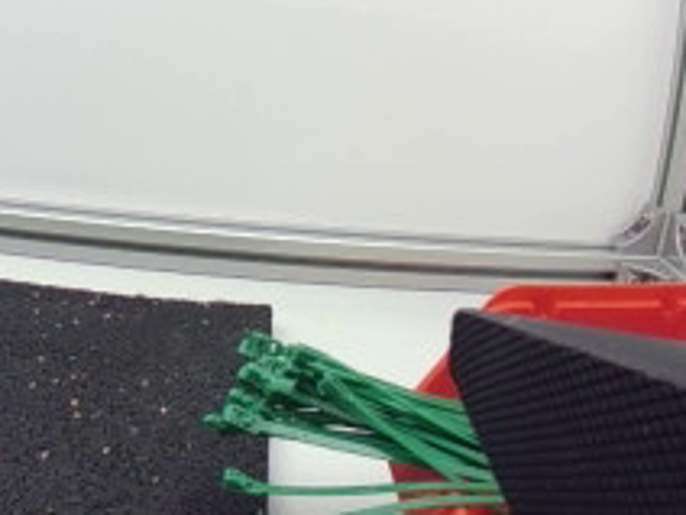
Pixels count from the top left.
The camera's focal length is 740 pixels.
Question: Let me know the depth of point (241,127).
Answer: Approximately 614 mm.

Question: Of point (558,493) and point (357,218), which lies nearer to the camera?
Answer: Point (558,493).

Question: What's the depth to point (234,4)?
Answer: Approximately 575 mm.

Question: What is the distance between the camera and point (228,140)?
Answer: Approximately 617 mm.

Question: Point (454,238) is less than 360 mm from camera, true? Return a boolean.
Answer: False

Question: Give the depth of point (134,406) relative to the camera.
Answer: Approximately 392 mm.

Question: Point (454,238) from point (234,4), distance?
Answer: Approximately 277 mm.

